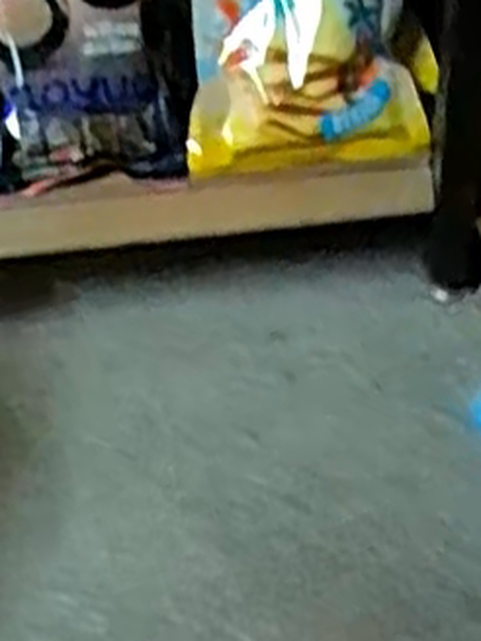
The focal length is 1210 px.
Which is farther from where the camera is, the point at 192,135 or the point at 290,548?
the point at 192,135

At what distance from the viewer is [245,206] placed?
2.902 feet

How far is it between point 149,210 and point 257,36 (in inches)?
5.59

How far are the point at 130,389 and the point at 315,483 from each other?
0.486 ft

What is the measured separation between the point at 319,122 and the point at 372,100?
0.135ft

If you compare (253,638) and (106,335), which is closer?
(253,638)

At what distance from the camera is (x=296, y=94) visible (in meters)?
0.87

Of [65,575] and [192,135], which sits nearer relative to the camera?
[65,575]

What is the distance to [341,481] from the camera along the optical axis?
82.3 cm

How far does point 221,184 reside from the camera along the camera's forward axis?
0.87 meters

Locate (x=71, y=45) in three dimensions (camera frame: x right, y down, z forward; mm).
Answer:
(-113, -184, 859)

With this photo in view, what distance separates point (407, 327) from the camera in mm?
913

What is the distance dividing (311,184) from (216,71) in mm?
102

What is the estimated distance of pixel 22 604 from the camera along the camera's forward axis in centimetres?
77.9

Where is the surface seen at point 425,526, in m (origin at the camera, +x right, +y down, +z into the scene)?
(0.123, 0.137, 0.796)

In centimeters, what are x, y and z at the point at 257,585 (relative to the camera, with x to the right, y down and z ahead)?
(1.0, 17.2, 77.8)

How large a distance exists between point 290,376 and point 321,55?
226mm

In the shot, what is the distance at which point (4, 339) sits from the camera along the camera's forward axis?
0.89m

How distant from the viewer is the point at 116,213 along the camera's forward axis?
87.2 centimetres

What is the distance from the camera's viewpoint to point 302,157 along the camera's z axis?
87.1cm

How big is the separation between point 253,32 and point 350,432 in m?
0.29
